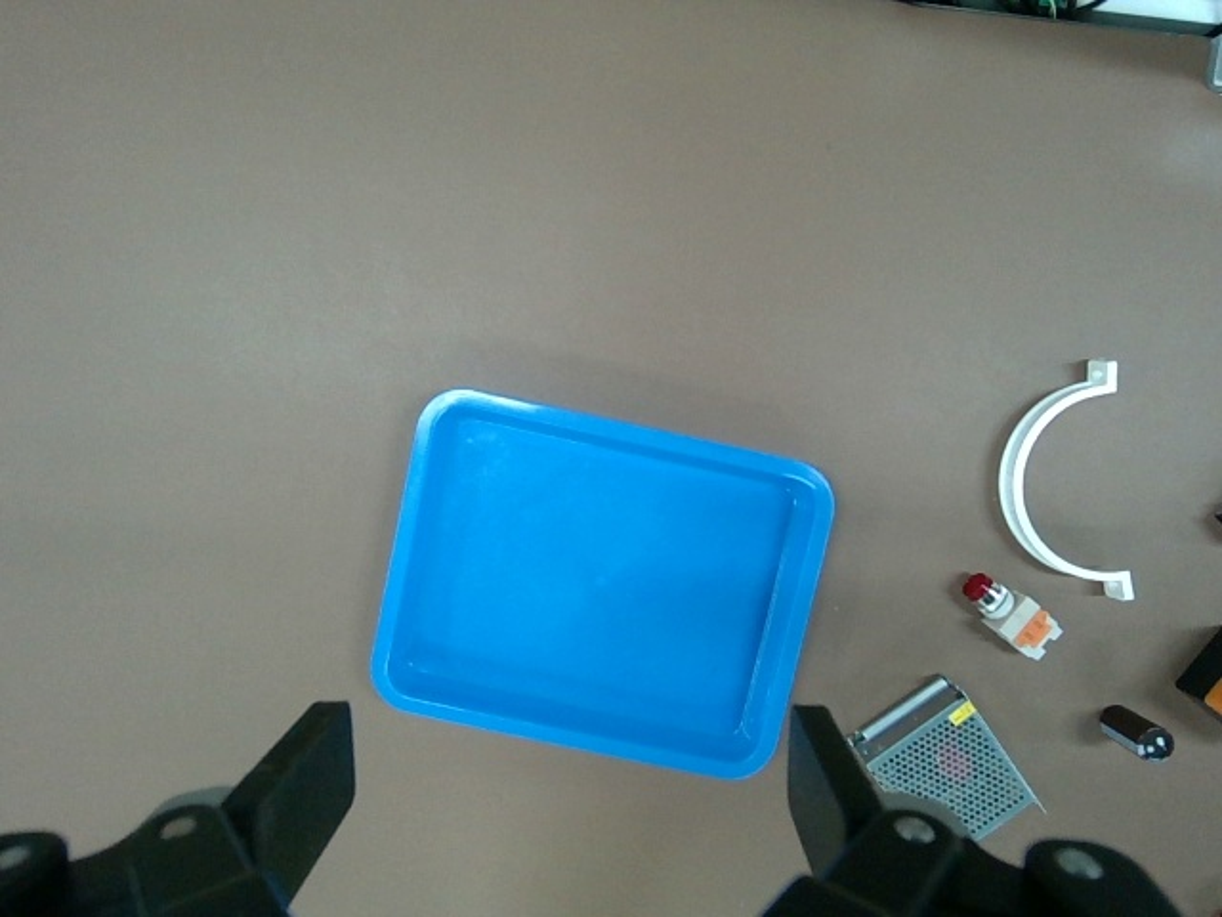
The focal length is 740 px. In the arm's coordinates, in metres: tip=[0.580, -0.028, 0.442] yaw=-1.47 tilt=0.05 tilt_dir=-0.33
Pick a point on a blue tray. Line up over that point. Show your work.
Blue tray: pixel (430, 430)
Where the gripper would land: (593, 521)
Gap right in the picture: about -0.125 m
Gap up in the picture: about 0.076 m
Picture right, in the arm's axes = (cos(yaw), sin(yaw)) = (cos(-1.47), sin(-1.47)) = (0.101, -0.995)
Picture up, in the arm's axes = (-sin(yaw), cos(yaw)) = (0.995, 0.101)
Move = gap right * picture right + gap up * picture up = -0.125 * (0.101, -0.995) + 0.076 * (0.995, 0.101) = (0.063, 0.132) m
Goal = tip + move = (0.580, -0.028) + (0.063, 0.132) = (0.643, 0.104) m
Length of the move = sqrt(0.063^2 + 0.132^2) = 0.146 m
Already lined up (within 0.02 m)? 0.146 >= 0.02, so no
